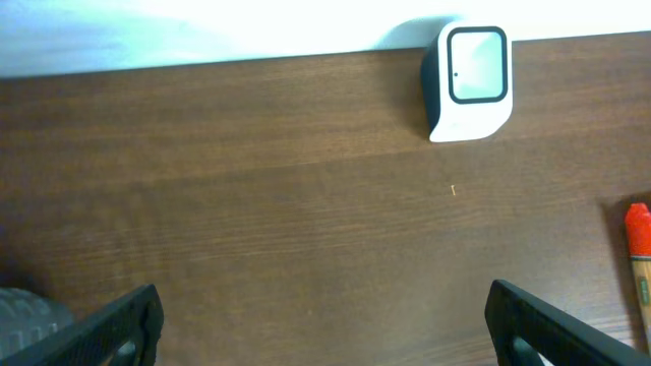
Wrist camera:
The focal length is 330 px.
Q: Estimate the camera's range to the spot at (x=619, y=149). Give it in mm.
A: approx. 462 millimetres
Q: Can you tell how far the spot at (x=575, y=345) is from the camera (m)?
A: approx. 0.061 metres
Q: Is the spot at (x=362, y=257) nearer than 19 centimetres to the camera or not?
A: no
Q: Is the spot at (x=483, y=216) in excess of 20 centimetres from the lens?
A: yes
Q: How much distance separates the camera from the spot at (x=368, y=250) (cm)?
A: approx. 39.6 centimetres
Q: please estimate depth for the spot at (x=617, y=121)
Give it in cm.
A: approx. 47.2 centimetres
